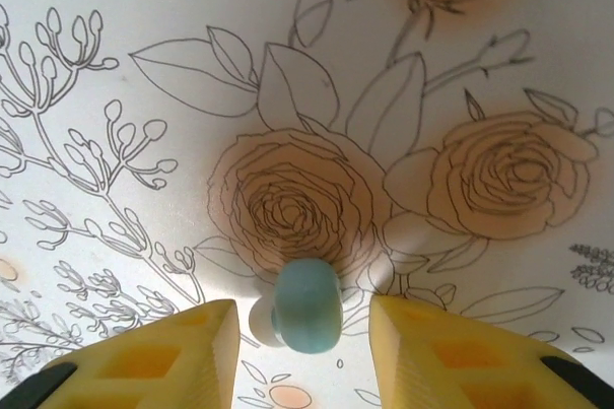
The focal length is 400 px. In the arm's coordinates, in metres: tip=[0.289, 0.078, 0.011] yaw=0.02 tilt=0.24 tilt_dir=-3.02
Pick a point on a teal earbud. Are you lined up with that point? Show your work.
Teal earbud: pixel (309, 318)
Going straight down, the gripper lands at: (306, 316)
Gap right in the image ≈ 0.002 m
Gap up in the image ≈ 0.007 m
Image right, in the arm's axes = (cos(yaw), sin(yaw)) = (cos(0.02), sin(0.02)) = (1.000, 0.020)
Image up, in the arm's axes = (-sin(yaw), cos(yaw)) = (-0.020, 1.000)
Move = gap right × image right + gap up × image up = 0.002 × (1.000, 0.020) + 0.007 × (-0.020, 1.000) = (0.002, 0.007) m
New position = tip + move = (0.289, 0.078) + (0.002, 0.007) = (0.291, 0.085) m
Distance to move = √(0.002² + 0.007²) = 0.007 m
Lined up (within 0.02 m)? 0.007 < 0.02, so yes
